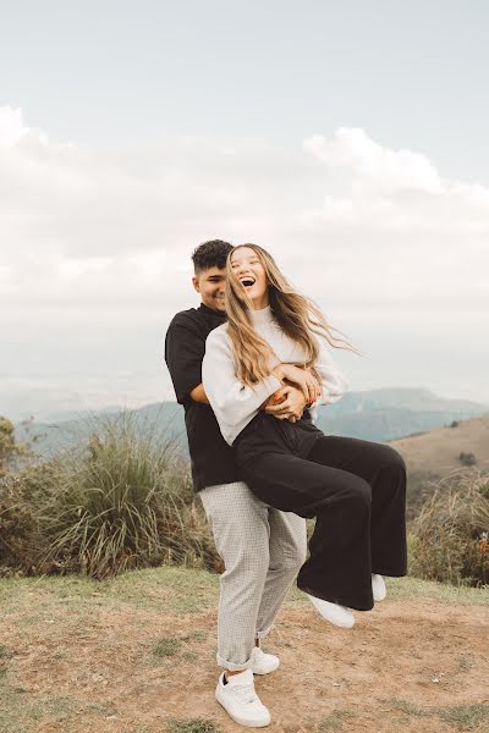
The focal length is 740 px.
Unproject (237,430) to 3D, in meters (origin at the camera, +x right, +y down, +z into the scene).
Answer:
(-0.03, 0.27, 3.14)

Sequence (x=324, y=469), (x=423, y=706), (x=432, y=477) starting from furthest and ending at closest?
(x=432, y=477), (x=423, y=706), (x=324, y=469)

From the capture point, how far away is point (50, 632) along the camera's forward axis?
4570 mm

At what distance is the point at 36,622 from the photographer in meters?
4.77

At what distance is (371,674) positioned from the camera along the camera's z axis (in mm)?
4184

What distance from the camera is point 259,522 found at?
3.35 metres

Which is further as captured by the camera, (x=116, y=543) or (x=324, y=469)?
(x=116, y=543)

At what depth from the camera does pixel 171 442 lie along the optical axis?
6828 millimetres

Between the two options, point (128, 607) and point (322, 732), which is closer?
point (322, 732)

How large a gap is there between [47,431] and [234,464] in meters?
5.26

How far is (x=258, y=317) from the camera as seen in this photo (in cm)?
344

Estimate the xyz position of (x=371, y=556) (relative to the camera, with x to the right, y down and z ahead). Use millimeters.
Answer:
(547, 822, 3180)

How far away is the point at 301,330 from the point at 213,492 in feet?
2.82

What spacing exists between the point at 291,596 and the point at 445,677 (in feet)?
5.42

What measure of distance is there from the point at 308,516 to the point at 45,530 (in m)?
3.89

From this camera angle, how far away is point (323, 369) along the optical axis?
3.56 metres

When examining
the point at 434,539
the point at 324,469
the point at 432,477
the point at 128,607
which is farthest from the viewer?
the point at 432,477

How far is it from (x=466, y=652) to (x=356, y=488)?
223cm

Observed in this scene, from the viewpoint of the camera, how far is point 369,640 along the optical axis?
15.5ft

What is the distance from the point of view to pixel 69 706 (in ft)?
12.0

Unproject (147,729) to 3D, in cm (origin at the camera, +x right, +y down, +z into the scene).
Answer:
(-45, 168, 340)

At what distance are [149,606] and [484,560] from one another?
3.45 m

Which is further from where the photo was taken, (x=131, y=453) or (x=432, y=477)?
(x=432, y=477)
